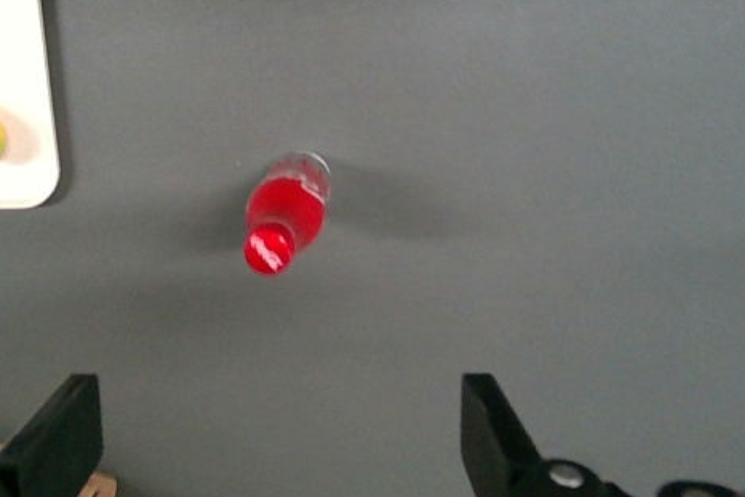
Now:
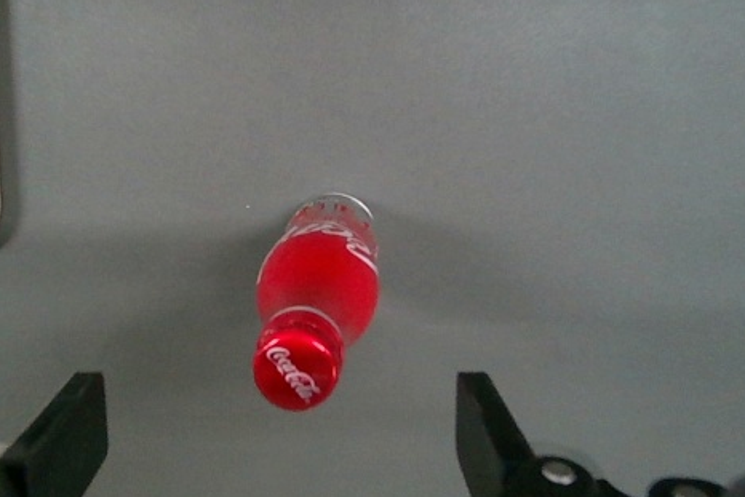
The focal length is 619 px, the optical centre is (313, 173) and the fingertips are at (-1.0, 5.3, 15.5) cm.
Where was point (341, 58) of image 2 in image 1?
[301, 54]
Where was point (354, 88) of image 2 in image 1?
[311, 76]
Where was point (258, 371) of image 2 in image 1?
[246, 252]
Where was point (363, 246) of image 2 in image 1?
[314, 186]
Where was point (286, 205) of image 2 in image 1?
[266, 161]
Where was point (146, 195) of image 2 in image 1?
[165, 158]
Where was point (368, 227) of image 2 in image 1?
[322, 174]
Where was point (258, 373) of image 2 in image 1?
[246, 253]
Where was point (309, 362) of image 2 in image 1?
[275, 249]
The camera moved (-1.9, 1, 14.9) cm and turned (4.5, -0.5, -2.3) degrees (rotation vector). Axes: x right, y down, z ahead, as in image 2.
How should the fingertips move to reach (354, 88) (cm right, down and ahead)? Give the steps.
In image 1: (311, 76)
Lens distortion: small
Corrected for the turn = (311, 76) rotated by (-4.5, 0.5, 2.3) degrees = (319, 125)
Disparity in y = 125 − 88 = 37 px
Pixels from centre = 125 − 173 = -48 px
Depth = (focal length × move down − pixels from centre × move ahead) ÷ disparity = (619 × 1 − (-48) × 14.9) ÷ 37 = (619 − (-715.2)) ÷ 37 = 1334.2 ÷ 37 = 36.1 cm
Right of the camera = (x − centre x) × depth ÷ focal length = (354 − 313) × 36.1 ÷ 619 = 2.4 cm
Down from the camera = (y − centre y) × depth ÷ focal length = (88 − 173) × 36.1 ÷ 619 = -5.0 cm
Offset = (right, down, depth) − fingertips = (2.4, -5.0, 36.1) − (-1.0, 5.3, 15.5) = (3.4, -10.3, 20.6) cm
Between the fingers? no
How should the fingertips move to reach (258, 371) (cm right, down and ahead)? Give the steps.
In image 1: (246, 252)
Lens distortion: small
Corrected for the turn = (246, 252) rotated by (-4.5, 0.5, 2.3) degrees = (246, 299)
Disparity in y = 299 − 371 = -72 px
Pixels from centre = 299 − 173 = 126 px
Depth = (focal length × move down − pixels from centre × move ahead) ÷ disparity = (619 × 1 − 126 × 14.9) ÷ (-72) = (619 − 1877.4) ÷ (-72) = -1258.4 ÷ (-72) = 17.5 cm
Right of the camera = (x − centre x) × depth ÷ focal length = (258 − 313) × 17.5 ÷ 619 = -1.6 cm
Down from the camera = (y − centre y) × depth ÷ focal length = (371 − 173) × 17.5 ÷ 619 = 5.6 cm
Offset = (right, down, depth) − fingertips = (-1.6, 5.6, 17.5) − (-1.0, 5.3, 15.5) = (-0.6, 0.3, 2.0) cm
Between the fingers? no
